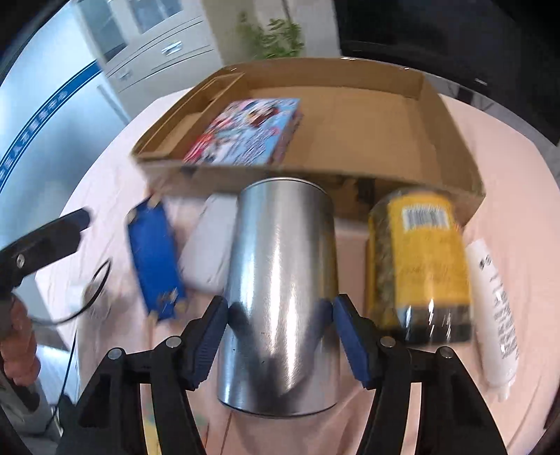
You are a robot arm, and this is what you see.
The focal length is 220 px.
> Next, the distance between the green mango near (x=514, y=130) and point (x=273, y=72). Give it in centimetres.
not visible
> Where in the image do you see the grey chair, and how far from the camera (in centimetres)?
grey chair not visible
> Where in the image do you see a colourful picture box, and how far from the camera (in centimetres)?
(x=249, y=130), 28.7 centimetres
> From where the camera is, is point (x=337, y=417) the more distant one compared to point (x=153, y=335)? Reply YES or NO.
NO
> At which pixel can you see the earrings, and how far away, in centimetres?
not visible
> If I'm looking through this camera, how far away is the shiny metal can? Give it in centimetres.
10.9
